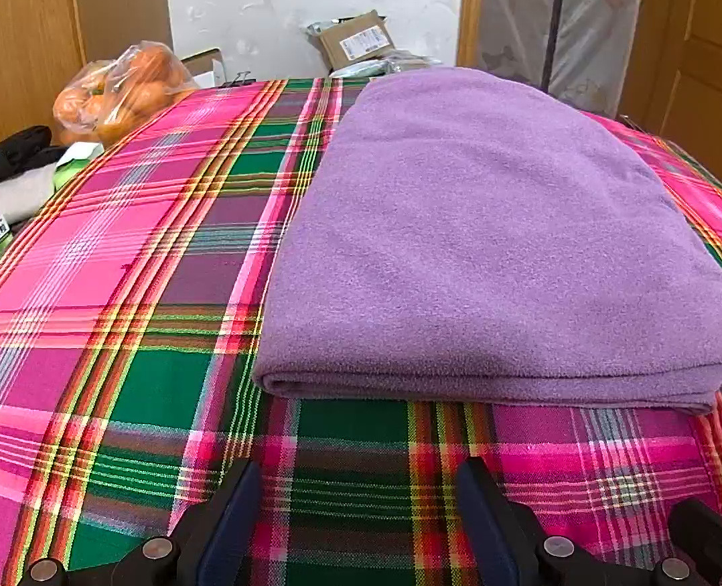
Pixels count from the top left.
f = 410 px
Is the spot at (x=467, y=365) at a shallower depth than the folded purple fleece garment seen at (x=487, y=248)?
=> yes
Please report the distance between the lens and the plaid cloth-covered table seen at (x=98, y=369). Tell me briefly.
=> Close to 15.0 cm.
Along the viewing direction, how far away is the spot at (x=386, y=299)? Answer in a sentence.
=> The depth is 13.5 cm.
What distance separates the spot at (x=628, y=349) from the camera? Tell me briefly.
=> 11.8 cm.
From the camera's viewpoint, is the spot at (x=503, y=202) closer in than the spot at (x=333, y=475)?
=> no
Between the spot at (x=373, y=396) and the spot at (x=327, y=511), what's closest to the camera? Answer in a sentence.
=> The spot at (x=327, y=511) sits closer.
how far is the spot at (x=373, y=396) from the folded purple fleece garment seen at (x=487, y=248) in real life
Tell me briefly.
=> About 6.6 cm apart.
